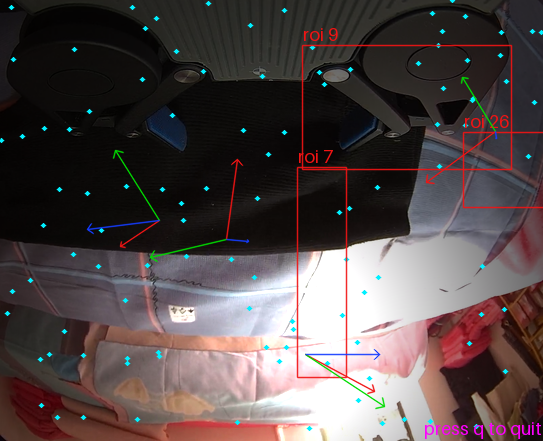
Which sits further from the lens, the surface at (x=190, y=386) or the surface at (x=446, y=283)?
surface at (x=190, y=386)
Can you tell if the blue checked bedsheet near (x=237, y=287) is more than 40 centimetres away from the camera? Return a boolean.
false
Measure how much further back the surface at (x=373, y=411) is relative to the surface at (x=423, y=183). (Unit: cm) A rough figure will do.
51
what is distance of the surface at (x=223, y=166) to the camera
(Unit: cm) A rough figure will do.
14
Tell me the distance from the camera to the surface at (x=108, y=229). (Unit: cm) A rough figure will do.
16
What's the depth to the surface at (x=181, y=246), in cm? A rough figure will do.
17
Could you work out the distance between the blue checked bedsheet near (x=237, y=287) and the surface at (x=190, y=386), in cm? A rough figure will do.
50
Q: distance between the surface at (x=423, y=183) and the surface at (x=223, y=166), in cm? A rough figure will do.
16
